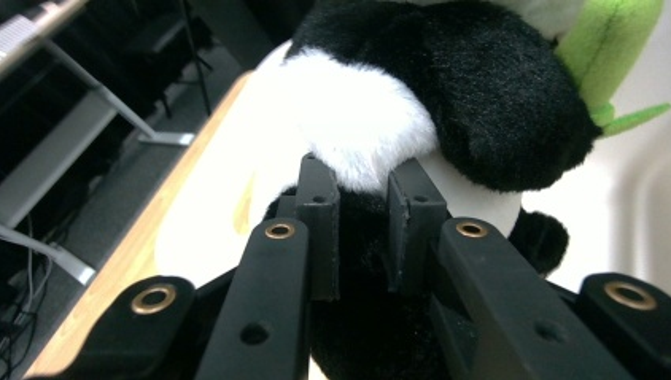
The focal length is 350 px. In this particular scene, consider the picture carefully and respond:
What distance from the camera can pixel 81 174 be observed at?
5.899 ft

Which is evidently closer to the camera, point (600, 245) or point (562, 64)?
point (562, 64)

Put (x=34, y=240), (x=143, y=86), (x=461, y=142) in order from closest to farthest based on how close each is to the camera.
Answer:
1. (x=461, y=142)
2. (x=34, y=240)
3. (x=143, y=86)

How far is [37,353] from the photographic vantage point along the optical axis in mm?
1339

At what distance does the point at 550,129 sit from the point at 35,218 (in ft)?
7.15

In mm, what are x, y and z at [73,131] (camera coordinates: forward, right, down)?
(1627, -1251, -282)

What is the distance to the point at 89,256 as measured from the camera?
60.60 inches

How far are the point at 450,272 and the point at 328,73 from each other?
0.07m

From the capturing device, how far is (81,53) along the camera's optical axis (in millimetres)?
1673

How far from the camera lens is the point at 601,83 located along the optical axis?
0.10 meters

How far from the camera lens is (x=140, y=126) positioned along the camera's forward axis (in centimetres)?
180.0

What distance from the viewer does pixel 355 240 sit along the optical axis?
9.7 cm

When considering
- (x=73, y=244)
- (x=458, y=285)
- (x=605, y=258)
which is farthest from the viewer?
(x=73, y=244)

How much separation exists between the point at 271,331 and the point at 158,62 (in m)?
2.25

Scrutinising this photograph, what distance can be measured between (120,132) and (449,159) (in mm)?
2231

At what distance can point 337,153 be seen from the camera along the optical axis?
9.6cm

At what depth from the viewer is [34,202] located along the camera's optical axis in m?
1.47

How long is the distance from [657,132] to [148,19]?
7.493ft

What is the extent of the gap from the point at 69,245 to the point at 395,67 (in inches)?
80.57

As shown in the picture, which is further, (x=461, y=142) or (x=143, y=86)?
(x=143, y=86)

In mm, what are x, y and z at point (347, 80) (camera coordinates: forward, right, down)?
(111, 4, -35)

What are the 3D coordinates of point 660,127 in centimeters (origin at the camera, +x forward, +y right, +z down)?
(26.6, 25.2, -4.8)
